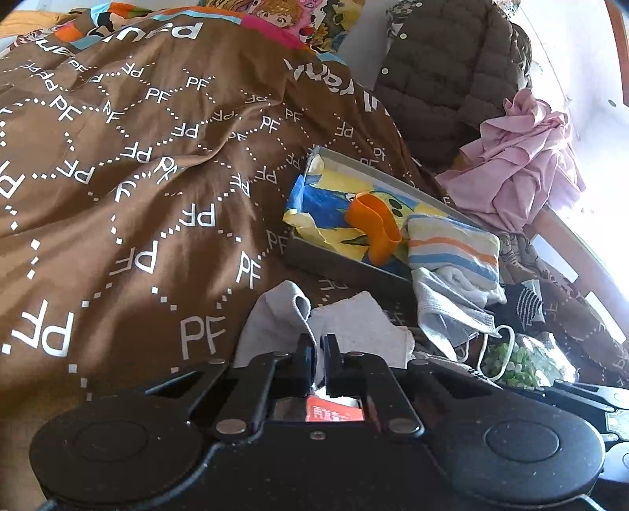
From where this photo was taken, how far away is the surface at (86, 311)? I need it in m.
Looks like 0.117m.
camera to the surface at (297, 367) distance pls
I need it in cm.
About 10.0cm.
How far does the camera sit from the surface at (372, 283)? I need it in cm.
That's 29.0cm.
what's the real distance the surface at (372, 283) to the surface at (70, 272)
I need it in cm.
About 25.5cm.
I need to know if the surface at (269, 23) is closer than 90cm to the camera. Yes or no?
yes
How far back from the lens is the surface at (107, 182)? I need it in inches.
Estimated at 7.4in.
